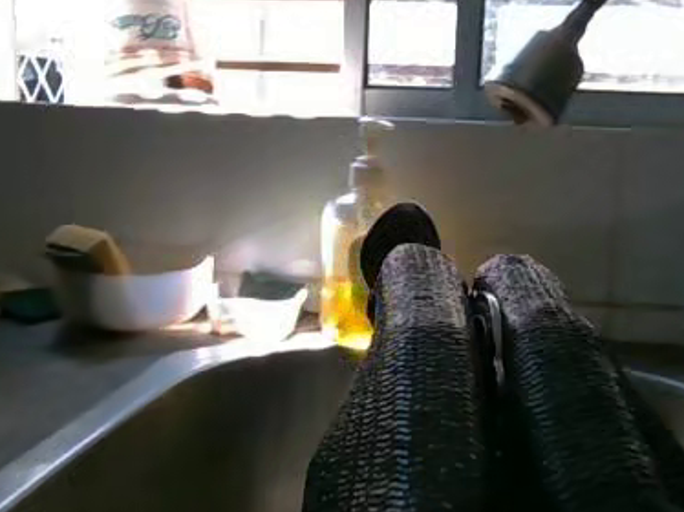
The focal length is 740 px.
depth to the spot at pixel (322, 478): 0.063 metres
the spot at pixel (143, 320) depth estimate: 0.654 metres
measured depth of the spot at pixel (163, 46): 1.000 metres
